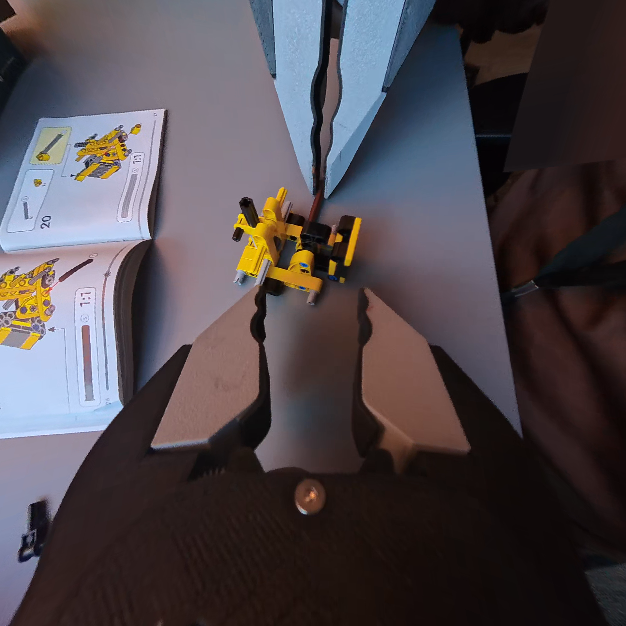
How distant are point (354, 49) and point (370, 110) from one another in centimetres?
2.6

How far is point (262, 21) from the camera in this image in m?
0.129

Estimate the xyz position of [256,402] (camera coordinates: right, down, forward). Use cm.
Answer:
(-1.5, 2.4, 7.2)

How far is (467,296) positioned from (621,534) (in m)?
0.180

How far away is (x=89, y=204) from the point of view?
0.183 meters

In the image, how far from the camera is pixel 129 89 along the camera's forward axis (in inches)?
8.73

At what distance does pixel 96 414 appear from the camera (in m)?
0.143

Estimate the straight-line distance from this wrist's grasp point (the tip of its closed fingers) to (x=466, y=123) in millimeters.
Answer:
184

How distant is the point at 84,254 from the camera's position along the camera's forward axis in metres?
0.157

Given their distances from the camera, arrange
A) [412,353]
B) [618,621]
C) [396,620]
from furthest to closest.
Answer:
[618,621] → [412,353] → [396,620]

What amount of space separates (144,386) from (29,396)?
123 millimetres

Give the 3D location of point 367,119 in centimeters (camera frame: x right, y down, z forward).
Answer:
(3.0, -10.6, 14.4)

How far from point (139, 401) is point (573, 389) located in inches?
9.16

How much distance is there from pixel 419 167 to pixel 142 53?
26.4 cm

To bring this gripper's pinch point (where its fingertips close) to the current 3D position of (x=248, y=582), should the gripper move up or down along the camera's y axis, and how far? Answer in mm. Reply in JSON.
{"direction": "down", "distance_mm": 56}

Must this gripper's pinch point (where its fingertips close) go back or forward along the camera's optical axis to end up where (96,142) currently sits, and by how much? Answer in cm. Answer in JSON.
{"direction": "forward", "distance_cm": 5.2}

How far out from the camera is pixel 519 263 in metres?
0.197

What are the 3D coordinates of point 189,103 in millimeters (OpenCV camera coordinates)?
(-101, -172, 216)

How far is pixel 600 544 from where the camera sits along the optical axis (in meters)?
0.193

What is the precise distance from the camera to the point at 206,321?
0.164 metres

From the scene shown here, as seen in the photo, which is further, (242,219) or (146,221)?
(146,221)

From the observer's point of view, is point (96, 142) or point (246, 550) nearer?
point (246, 550)

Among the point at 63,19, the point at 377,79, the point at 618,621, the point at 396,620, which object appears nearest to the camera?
the point at 396,620

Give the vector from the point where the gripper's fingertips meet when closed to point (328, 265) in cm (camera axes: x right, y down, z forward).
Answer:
(0.9, -1.4, 0.5)

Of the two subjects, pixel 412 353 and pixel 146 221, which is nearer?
pixel 412 353

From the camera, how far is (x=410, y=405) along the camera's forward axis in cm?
7.1

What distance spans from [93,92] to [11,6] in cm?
16.2
